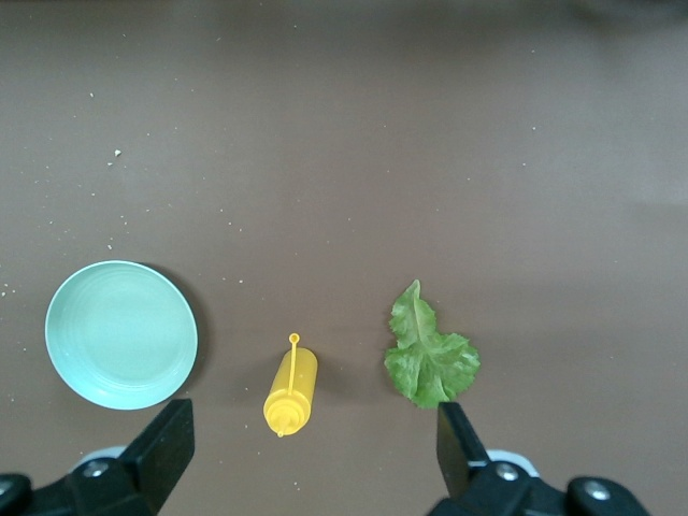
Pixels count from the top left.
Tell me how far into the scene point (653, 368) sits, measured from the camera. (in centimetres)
Somewhere near 55.7 centimetres.

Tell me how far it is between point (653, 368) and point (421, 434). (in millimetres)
About 325 millimetres, straight-line.

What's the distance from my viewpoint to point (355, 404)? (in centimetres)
The camera is 56.7 centimetres from point (355, 404).

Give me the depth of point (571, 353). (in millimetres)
I'd estimate 556 millimetres.

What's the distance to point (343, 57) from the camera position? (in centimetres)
51.6 centimetres from the camera.

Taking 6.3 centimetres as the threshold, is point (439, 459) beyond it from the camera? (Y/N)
Y.

